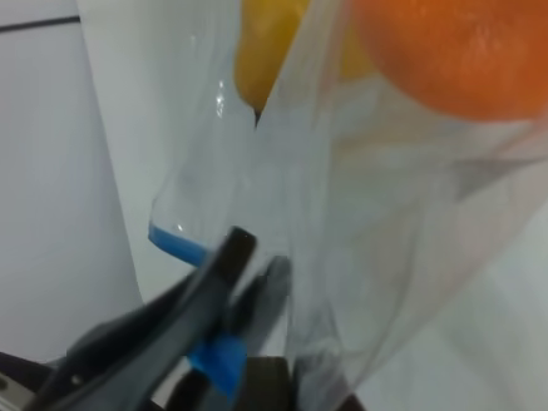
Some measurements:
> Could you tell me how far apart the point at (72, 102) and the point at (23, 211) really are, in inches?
Looks like 5.4 inches.
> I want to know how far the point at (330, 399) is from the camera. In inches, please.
Its depth is about 4.0 inches.
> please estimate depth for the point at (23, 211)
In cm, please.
Somewhere near 87.4 centimeters.
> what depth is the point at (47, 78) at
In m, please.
The point at (47, 78) sits about 0.846 meters away.
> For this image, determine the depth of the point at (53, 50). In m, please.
Maybe 0.841 meters.
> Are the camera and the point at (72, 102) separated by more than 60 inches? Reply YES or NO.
NO
